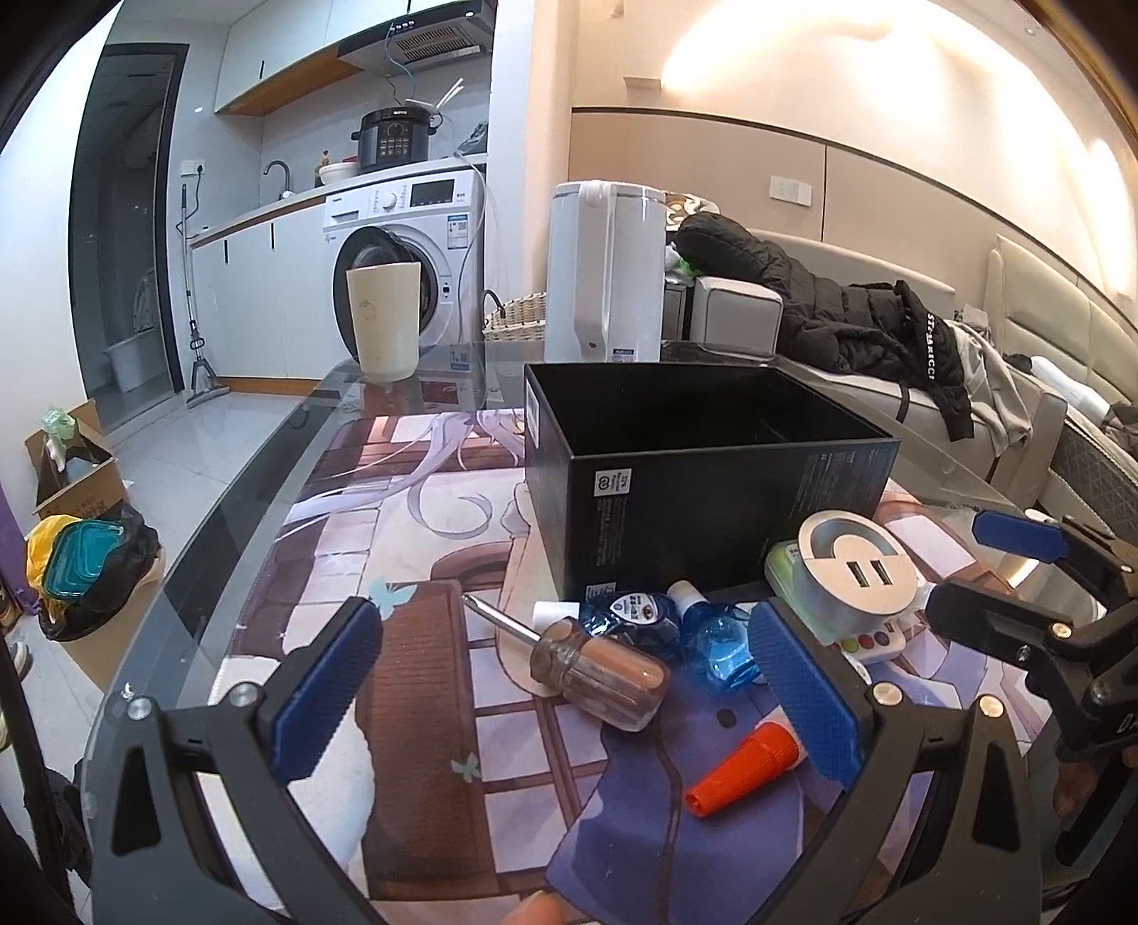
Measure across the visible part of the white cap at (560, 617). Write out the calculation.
True span ≈ 1.7 cm
Opposite edges: (532, 617), (577, 617)
Span in pixels = 577 − 532 = 45 px
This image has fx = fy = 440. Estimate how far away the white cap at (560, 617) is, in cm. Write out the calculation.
Distance from the camera = focal length × true span / span in pixels = 440 × 1.7 / 45 = 16.6 cm
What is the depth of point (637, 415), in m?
0.263
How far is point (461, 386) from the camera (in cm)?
43.1
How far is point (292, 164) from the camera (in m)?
1.547
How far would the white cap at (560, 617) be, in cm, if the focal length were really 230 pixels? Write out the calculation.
Distance from the camera = focal length × true span / span in pixels = 230 × 1.7 / 45 = 8.7 cm
